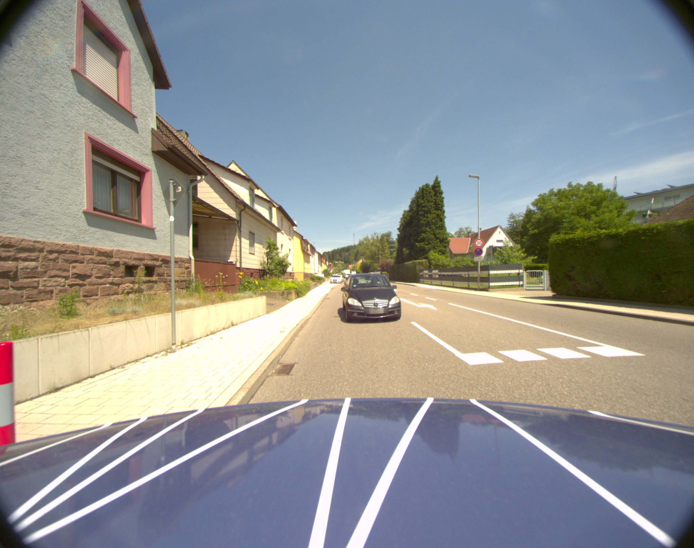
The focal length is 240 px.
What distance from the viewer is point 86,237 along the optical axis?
5.29 m

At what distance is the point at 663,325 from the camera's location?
6211 millimetres

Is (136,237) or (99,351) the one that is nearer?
(99,351)

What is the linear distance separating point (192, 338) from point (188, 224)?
5.40m

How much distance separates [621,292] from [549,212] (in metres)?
43.5

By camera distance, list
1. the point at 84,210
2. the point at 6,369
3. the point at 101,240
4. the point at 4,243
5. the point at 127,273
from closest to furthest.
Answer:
the point at 6,369 → the point at 4,243 → the point at 84,210 → the point at 101,240 → the point at 127,273

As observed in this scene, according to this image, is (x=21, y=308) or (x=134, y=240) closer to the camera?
(x=21, y=308)

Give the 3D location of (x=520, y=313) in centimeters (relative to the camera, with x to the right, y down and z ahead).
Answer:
(626, 134, 885)

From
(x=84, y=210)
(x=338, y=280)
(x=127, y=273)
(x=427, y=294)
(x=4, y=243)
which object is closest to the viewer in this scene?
(x=4, y=243)

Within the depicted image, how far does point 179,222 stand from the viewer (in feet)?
27.7

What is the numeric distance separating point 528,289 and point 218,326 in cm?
1845

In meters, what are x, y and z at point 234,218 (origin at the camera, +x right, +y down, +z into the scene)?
(-5.97, -3.06, 12.81)

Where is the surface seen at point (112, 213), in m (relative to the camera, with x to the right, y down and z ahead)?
(-5.94, -1.58, 6.13)

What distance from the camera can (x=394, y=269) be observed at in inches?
1692

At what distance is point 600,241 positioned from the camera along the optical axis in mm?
9220

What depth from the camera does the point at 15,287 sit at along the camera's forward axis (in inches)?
163

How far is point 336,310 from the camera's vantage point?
37.2 ft

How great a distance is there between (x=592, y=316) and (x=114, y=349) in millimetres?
12082

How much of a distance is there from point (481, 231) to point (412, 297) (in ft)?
132

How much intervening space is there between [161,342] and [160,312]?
133cm

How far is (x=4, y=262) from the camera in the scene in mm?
3989

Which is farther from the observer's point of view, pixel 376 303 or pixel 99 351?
pixel 376 303

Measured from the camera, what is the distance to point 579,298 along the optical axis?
1022 cm
